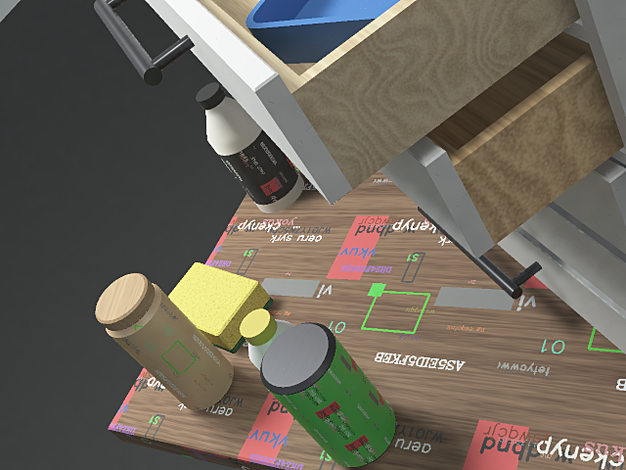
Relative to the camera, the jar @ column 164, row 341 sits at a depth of 768 millimetres.
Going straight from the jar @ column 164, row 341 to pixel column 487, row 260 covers 296 millimetres.
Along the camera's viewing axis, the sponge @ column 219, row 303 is 880 millimetres out.
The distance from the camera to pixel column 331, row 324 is 831 millimetres.
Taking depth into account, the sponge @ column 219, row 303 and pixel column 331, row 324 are 126 millimetres apart.
